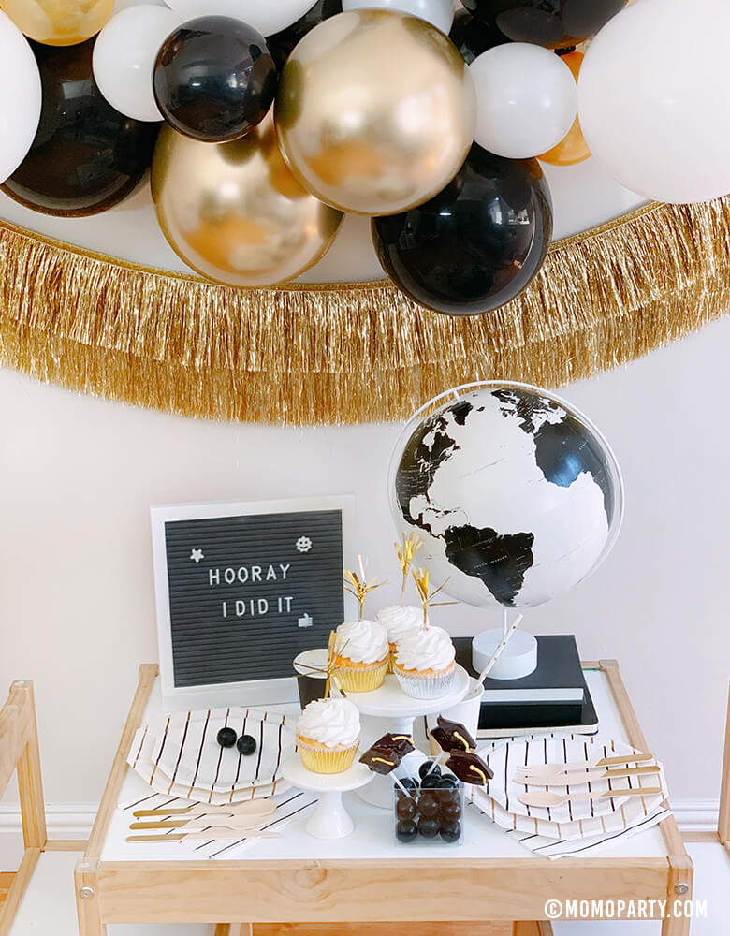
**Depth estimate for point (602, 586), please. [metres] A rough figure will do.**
~2.5 meters

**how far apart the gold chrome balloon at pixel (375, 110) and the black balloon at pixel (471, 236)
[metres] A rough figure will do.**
~0.2 meters

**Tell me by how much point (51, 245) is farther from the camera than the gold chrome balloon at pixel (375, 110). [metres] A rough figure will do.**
~0.5 meters

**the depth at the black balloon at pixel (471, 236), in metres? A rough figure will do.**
~1.9 meters

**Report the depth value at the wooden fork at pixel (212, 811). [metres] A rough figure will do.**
~2.0 meters

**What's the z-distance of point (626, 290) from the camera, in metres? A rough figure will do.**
~2.2 meters

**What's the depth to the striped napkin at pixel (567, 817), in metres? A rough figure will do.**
~2.0 meters

